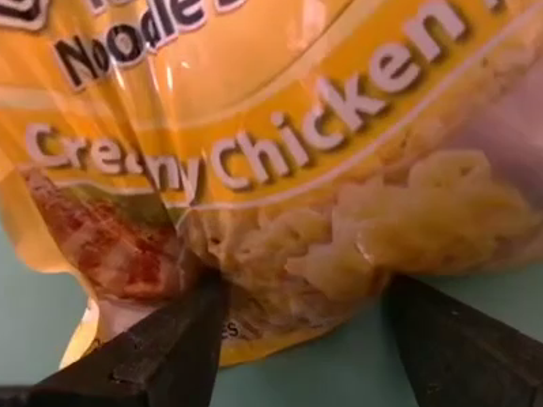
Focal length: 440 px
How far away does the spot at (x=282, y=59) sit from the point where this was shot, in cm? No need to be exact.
7 cm
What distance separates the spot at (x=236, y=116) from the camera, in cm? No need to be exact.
8 cm
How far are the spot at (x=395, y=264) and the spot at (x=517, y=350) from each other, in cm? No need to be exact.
3 cm
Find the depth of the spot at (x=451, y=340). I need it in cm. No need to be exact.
8 cm
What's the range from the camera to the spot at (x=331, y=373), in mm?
96 mm
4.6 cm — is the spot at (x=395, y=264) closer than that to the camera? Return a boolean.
false
